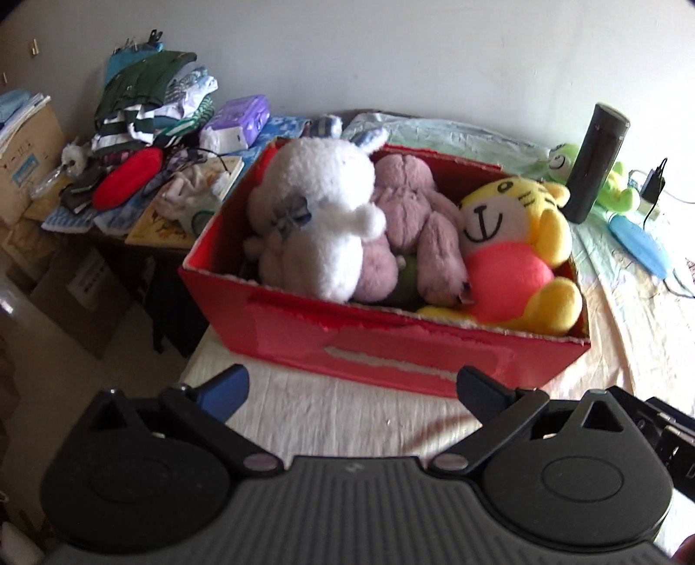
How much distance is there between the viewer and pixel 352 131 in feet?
1.937

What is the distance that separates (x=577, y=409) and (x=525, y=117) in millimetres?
722

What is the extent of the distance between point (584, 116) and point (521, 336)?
0.664m

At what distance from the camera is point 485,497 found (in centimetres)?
4.8

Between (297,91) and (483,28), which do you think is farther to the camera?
(297,91)

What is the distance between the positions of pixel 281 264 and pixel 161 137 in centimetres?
56.0

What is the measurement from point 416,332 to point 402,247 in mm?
87

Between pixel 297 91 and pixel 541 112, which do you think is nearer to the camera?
pixel 541 112

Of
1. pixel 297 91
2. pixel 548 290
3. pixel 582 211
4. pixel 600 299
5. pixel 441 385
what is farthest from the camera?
pixel 297 91

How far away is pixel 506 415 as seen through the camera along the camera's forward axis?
0.256 feet

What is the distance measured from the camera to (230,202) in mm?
258

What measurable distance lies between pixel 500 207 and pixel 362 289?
142 millimetres

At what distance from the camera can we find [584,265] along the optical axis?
0.402m

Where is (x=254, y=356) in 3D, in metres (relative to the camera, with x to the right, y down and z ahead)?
(-0.103, 0.066, 0.304)

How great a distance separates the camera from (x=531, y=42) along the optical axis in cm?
43.7

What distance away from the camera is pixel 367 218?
19.5cm

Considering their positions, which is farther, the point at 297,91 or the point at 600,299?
the point at 297,91

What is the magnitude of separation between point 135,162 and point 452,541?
679 millimetres

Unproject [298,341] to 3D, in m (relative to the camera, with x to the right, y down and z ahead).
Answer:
(-0.047, 0.041, 0.248)

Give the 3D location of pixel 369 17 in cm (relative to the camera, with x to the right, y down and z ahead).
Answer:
(2.4, -56.5, 49.6)

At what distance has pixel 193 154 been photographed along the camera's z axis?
1.745 ft

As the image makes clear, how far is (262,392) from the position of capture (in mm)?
291

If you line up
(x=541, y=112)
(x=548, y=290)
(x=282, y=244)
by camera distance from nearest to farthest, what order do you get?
(x=548, y=290)
(x=282, y=244)
(x=541, y=112)
